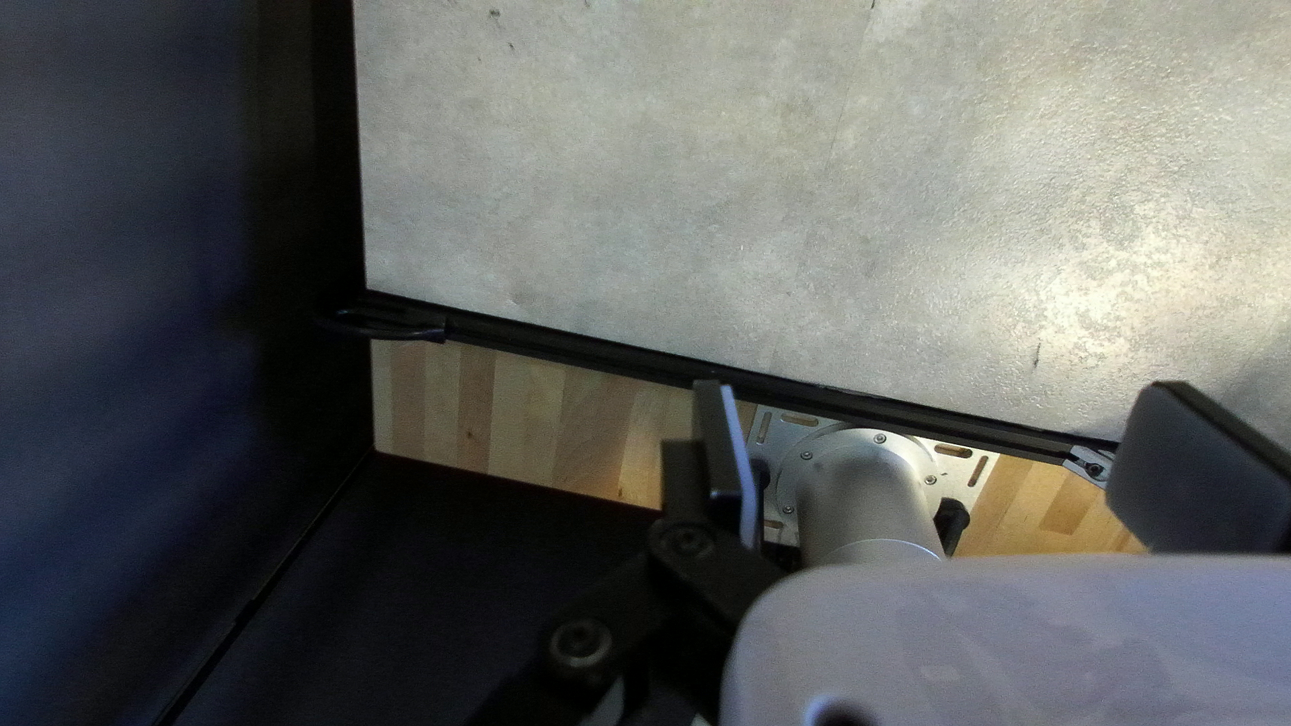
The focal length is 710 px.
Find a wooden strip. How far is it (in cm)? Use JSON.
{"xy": [537, 417], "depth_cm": 57.6}
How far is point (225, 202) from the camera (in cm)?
54.8
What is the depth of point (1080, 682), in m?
0.067
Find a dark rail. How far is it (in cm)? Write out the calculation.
Pixel: (606, 353)
Edges: (324, 305), (1069, 446)
Apparent span = √((1069 - 324)² + (446 - 305)²) = 758 px
True span ≈ 55.1 cm
Depth = focal length × true span / apparent span = 710 × 55.1 / 758 = 51.6 cm
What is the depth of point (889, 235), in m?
0.460
